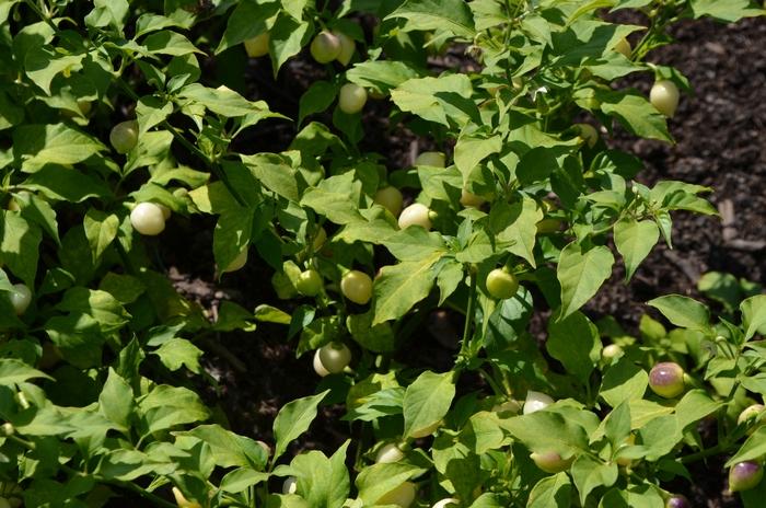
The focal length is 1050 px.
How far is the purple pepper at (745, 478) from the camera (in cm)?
276.8
